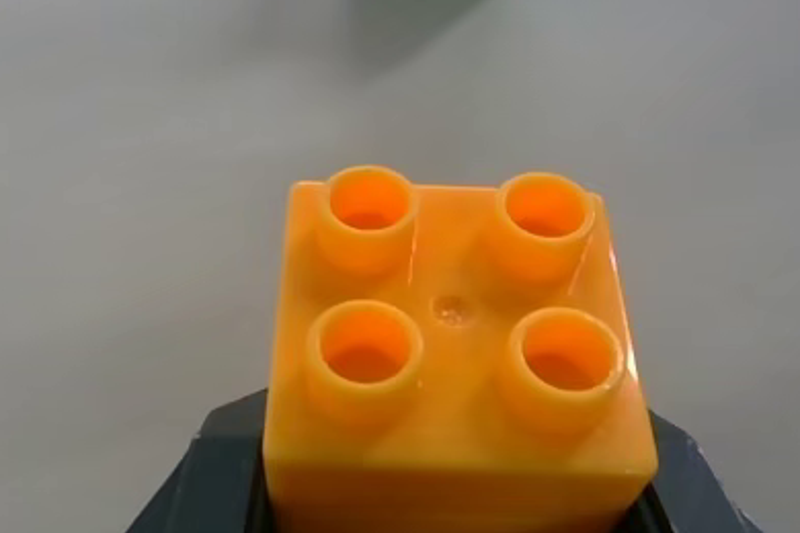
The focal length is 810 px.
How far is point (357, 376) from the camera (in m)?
0.073
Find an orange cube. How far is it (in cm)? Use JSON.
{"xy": [460, 441], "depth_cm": 6.8}
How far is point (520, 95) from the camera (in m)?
0.144
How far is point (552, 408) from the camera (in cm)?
6.6
